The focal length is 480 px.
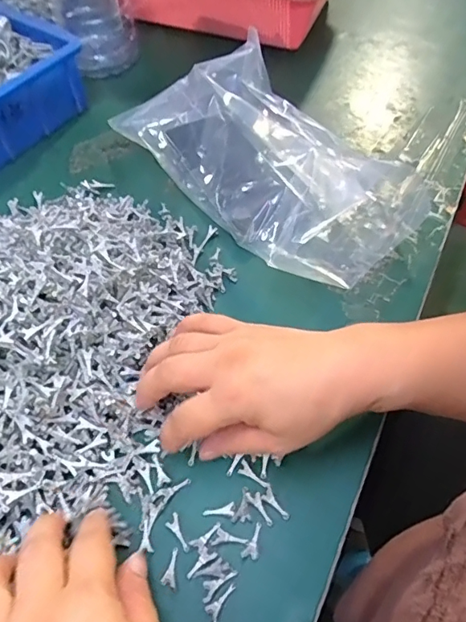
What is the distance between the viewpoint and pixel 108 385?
325mm

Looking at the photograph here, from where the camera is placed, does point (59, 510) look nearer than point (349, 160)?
Yes

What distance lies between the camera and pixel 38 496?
0.30 m

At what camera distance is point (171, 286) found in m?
0.36

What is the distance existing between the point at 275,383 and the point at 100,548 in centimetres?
12.2

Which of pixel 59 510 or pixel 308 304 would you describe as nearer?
pixel 59 510

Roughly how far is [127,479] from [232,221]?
0.22 m

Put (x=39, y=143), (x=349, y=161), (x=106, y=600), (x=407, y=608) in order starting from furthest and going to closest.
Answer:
(x=39, y=143) > (x=349, y=161) > (x=407, y=608) > (x=106, y=600)

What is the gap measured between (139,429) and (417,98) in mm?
458

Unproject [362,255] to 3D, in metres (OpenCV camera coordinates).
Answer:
(0.110, -0.047, 0.403)

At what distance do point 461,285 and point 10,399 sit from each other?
1085 mm

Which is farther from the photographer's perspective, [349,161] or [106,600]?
[349,161]

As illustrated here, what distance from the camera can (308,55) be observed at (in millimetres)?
576

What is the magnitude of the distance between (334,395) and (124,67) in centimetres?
48.8

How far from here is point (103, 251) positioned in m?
0.35

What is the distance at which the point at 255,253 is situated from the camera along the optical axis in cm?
39.4

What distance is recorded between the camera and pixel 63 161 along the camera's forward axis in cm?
48.3

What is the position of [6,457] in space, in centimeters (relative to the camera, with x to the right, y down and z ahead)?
(-13.8, 8.9, 29.6)

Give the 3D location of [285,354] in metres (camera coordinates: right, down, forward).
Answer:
(0.030, 0.025, 0.276)

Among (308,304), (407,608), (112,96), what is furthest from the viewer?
(112,96)

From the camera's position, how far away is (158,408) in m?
0.32

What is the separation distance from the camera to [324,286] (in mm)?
382

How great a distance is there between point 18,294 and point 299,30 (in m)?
0.45
